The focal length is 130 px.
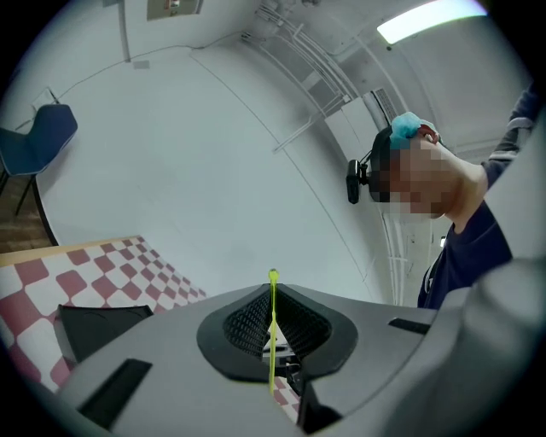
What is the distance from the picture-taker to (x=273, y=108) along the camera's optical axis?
1.128 m

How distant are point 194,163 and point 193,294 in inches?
34.35

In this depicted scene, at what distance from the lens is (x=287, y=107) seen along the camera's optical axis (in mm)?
1220

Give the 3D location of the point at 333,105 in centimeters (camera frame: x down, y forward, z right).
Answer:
(-144.3, 122.9, 77.9)

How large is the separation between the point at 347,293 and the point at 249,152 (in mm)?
2215

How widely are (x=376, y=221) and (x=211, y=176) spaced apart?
2.841 metres

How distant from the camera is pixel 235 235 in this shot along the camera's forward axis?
0.937m

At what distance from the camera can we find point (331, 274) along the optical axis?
4.678 ft

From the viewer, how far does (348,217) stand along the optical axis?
5.333 feet

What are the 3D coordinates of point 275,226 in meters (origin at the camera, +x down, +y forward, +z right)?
(0.067, 1.095, 0.021)

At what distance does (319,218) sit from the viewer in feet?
4.433

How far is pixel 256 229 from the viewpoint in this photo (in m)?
1.016

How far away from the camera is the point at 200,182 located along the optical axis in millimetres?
826

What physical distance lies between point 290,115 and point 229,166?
98.0cm

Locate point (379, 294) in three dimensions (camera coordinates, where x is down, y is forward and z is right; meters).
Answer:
(1.841, 2.346, 2.602)

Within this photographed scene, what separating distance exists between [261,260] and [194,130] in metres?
1.174

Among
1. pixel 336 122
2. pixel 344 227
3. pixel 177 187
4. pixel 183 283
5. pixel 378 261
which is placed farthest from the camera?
pixel 378 261

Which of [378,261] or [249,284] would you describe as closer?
[249,284]

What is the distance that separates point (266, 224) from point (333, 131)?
134.1 centimetres

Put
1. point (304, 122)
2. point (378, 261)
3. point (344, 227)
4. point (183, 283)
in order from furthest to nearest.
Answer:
point (378, 261) > point (344, 227) > point (304, 122) > point (183, 283)

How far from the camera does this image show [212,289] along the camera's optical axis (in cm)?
81.8

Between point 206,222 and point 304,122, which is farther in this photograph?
point 304,122
